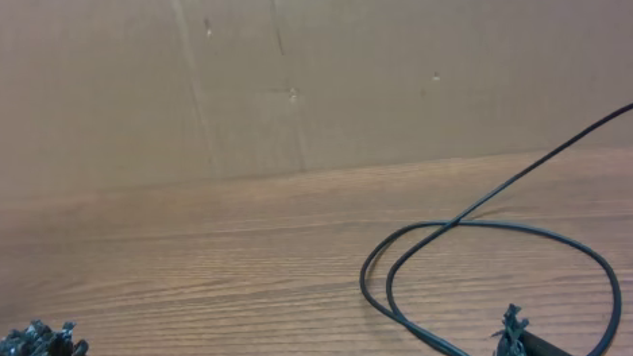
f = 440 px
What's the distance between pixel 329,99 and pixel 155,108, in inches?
Roughly 10.7 inches.
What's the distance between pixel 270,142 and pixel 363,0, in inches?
Roughly 9.2 inches.
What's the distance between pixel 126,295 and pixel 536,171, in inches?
Roughly 19.2 inches.
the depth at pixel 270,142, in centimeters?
That's 65.4 centimeters.
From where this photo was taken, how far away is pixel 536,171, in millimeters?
Roughly 537 millimeters from the viewpoint.
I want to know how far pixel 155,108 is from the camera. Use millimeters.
I'd say 665 millimeters.
